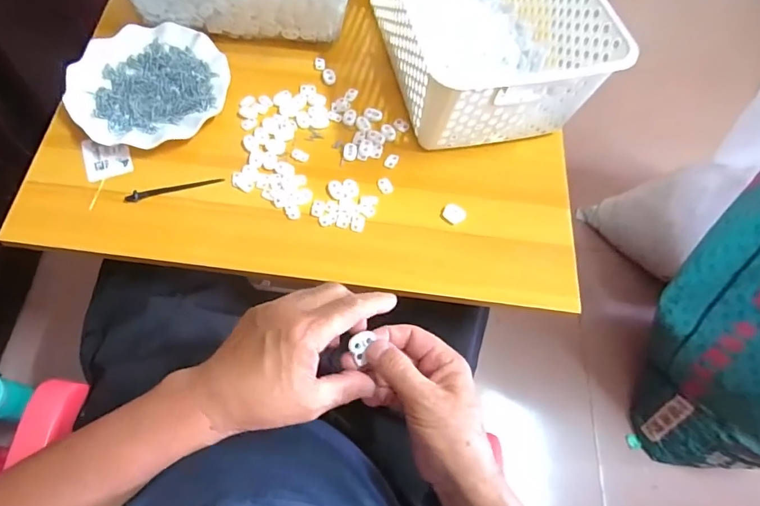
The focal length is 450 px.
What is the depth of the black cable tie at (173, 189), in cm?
48.7
